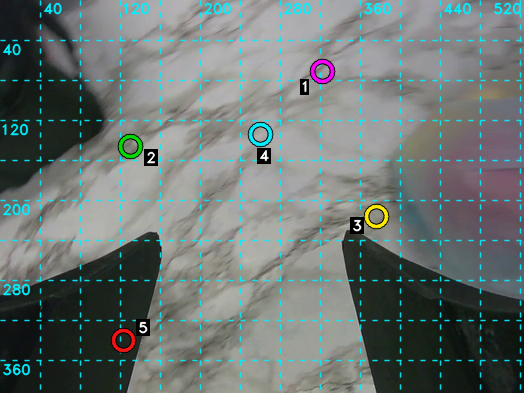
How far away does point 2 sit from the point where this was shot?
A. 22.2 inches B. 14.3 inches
B

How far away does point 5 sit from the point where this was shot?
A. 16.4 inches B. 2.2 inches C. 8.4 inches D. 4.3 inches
D

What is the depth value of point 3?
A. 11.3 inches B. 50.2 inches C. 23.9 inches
A

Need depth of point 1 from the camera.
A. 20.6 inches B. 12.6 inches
B

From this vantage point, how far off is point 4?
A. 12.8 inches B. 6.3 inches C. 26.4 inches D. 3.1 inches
A

